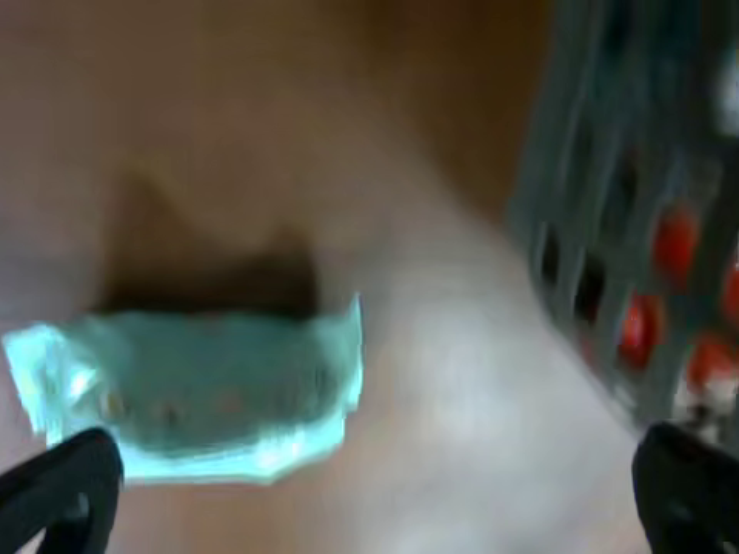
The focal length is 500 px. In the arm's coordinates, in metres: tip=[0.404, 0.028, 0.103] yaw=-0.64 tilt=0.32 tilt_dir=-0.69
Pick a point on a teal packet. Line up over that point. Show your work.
Teal packet: at (193, 387)
Where the gripper would land: (297, 237)
Gap right in the picture ≈ -0.043 m
Gap up in the picture ≈ -0.037 m
Picture right, in the arm's axes = (cos(yaw), sin(yaw)) = (cos(-0.64), sin(-0.64)) = (0.802, -0.597)
Picture up, in the arm's axes = (-sin(yaw), cos(yaw)) = (0.597, 0.802)
Move = gap right · picture right + gap up · picture up = -0.043 · (0.802, -0.597) + (-0.037) · (0.597, 0.802) = (-0.057, -0.004) m
New position = tip + move = (0.404, 0.028) + (-0.057, -0.004) = (0.347, 0.024) m
Distance to move = √((-0.057)² + (-0.004)²) = 0.057 m
Lined up before moving (within 0.02 m)? 0.057 ≥ 0.02, so no
